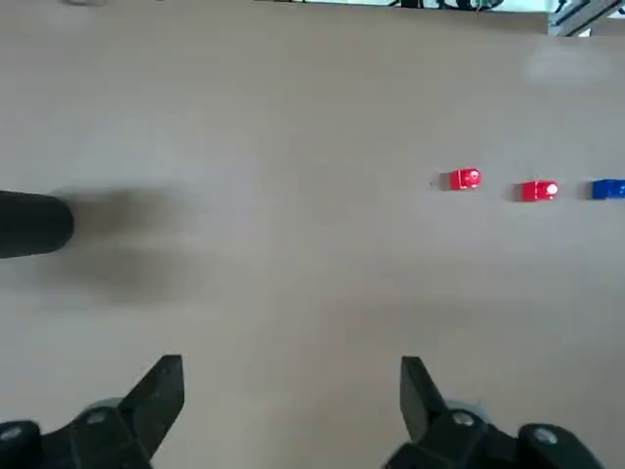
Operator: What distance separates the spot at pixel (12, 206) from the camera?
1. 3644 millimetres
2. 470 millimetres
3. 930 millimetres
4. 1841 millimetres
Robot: 2. 470 millimetres
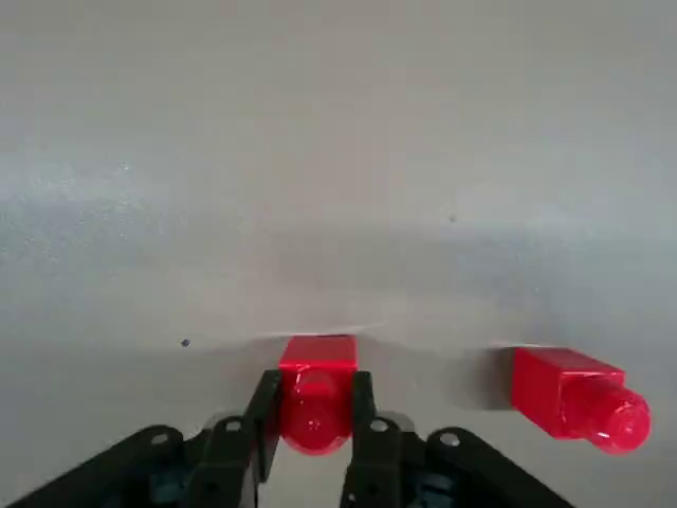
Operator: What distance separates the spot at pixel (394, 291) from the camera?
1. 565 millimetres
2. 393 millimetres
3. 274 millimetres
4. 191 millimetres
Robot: 4. 191 millimetres
